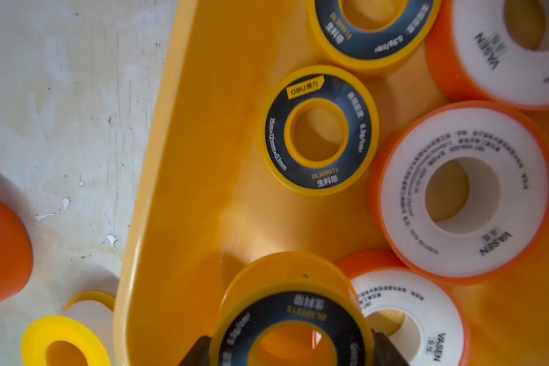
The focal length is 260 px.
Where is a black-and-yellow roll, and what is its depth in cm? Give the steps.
Pixel: (323, 89)
Opposite edges: (264, 123), (378, 138)
Size in pixels = sqrt((378 - 264)**2 + (138 - 123)**2) = 115 px
True size ~ 5.3 cm
Depth = focal length * true size / size in pixels = 260 * 5.3 / 115 = 12.0 cm
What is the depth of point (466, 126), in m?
0.110
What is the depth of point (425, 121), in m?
0.112
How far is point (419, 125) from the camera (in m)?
0.112
